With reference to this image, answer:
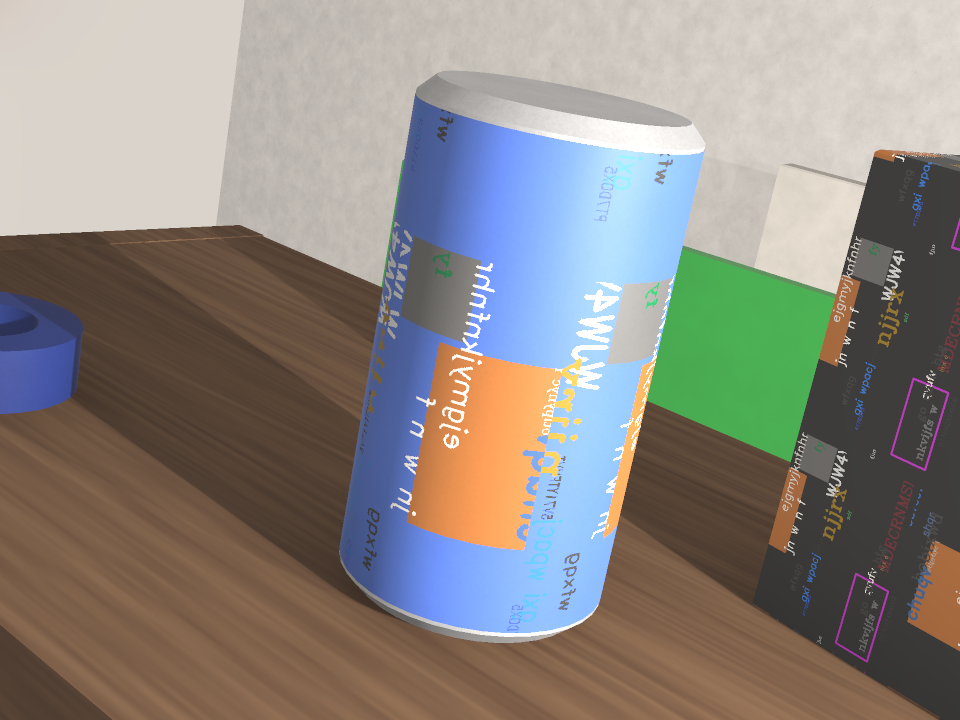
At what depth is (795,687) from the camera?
0.32 meters

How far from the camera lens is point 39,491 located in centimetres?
34.5

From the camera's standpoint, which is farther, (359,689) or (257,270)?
(257,270)

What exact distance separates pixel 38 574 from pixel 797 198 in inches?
109.84

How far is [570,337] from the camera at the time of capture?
0.944 feet

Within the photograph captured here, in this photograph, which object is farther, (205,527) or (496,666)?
(205,527)

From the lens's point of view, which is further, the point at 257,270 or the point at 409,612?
the point at 257,270

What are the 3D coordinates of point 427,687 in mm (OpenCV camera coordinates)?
(-11, 70, 290)

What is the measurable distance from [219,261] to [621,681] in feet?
1.09

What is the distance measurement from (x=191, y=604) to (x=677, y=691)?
0.366 feet

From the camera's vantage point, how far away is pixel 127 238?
0.59 m

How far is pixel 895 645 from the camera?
1.066 feet

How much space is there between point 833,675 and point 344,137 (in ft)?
15.84

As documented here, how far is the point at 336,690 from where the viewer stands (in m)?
0.28

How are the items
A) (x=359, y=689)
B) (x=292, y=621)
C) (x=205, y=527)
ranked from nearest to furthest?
(x=359, y=689) < (x=292, y=621) < (x=205, y=527)

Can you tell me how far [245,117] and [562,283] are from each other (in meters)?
5.37

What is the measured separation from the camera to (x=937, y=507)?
31.4 cm

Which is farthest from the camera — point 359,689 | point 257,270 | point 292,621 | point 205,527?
point 257,270

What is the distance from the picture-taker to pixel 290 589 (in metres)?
0.32

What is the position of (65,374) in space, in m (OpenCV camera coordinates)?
(-0.122, 0.004, 0.401)

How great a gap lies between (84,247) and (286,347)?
0.13 metres

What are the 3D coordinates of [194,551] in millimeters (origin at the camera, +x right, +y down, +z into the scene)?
(-69, 46, 329)

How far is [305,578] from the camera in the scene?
327 mm
